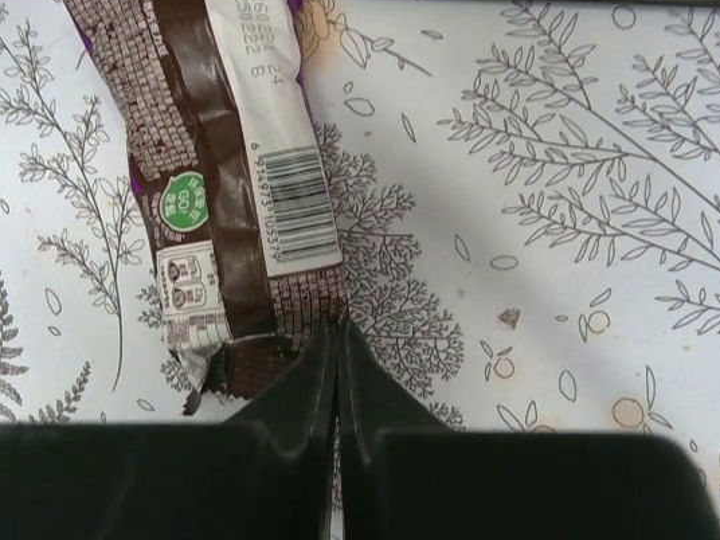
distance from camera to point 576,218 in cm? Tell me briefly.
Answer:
Roughly 14.6 cm.
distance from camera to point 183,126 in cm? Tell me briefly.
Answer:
Roughly 13.6 cm.
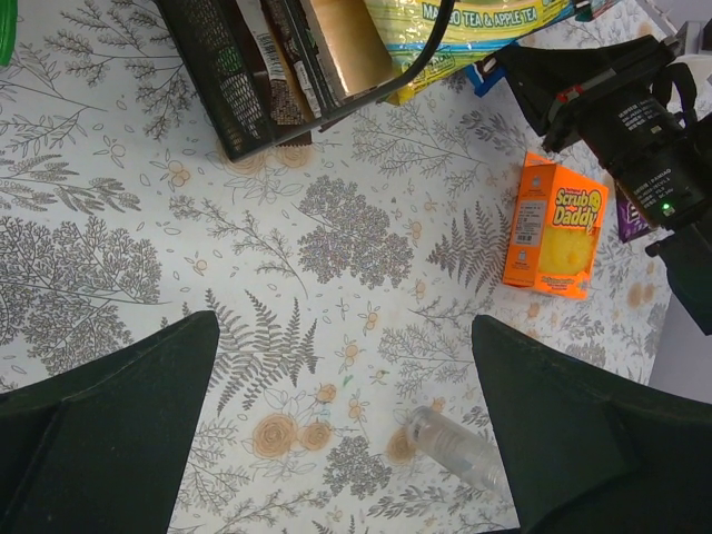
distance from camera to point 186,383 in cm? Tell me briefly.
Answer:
Roughly 12.3 cm.
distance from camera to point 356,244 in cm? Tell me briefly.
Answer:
Roughly 38.9 cm.
